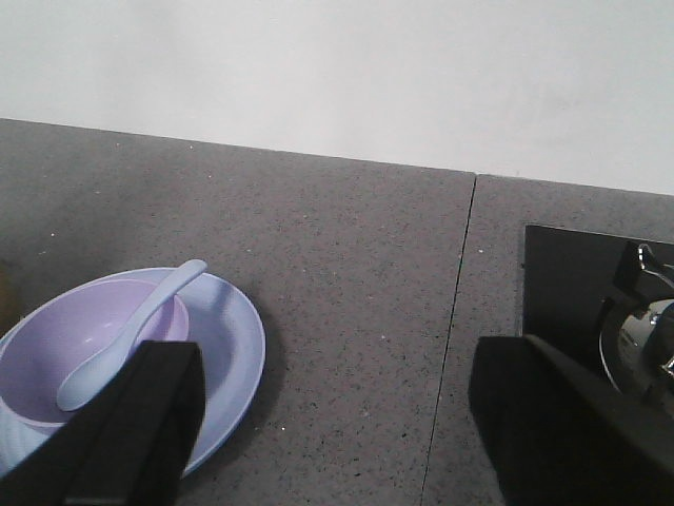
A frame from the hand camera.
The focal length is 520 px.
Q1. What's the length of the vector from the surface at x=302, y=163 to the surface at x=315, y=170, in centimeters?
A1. Estimated: 2.6 cm.

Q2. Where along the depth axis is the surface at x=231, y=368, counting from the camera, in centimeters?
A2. The depth is 42.5 cm.

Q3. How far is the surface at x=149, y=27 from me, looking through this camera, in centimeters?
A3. 68.1 cm or so.

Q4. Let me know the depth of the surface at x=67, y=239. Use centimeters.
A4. Roughly 58.7 cm.

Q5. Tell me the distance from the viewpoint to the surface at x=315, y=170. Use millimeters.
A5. Somewhere near 685 mm.

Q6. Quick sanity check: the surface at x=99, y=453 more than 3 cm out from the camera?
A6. Yes

